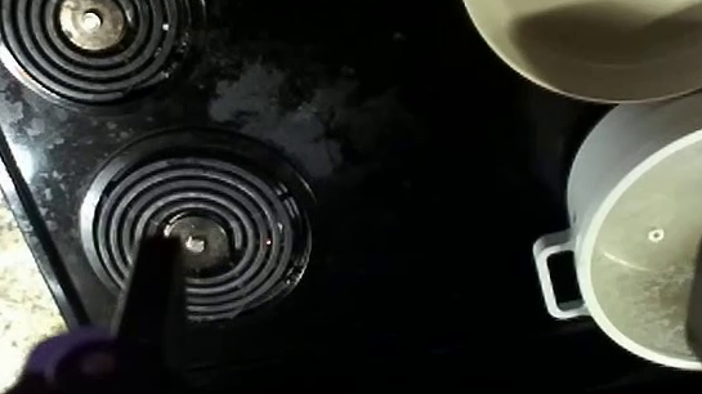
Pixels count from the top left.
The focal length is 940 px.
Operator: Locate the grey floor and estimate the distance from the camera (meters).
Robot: Grey floor not visible.
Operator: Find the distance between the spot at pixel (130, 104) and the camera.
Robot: 0.832 m.
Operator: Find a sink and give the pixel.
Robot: Not found.
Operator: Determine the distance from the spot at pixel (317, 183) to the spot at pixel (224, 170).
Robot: 0.088 m.
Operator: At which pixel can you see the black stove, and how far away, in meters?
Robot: (341, 40), 0.810 m
